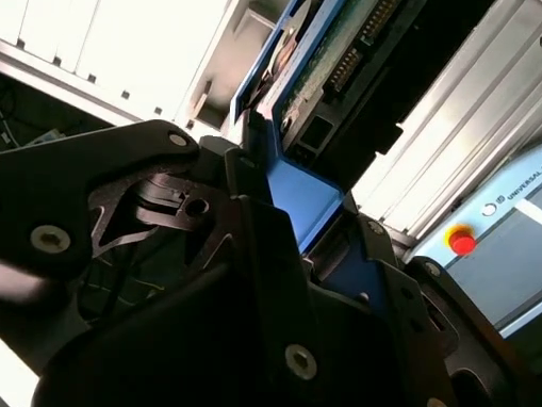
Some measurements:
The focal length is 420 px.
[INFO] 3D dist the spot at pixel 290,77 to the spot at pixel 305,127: 3.9 cm
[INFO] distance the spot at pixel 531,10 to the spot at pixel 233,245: 49.0 cm
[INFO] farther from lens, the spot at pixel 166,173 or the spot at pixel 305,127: the spot at pixel 305,127
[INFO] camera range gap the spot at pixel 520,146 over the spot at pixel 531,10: 8.3 cm
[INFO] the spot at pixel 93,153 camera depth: 8.8 cm
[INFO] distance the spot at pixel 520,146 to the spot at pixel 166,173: 53.3 cm
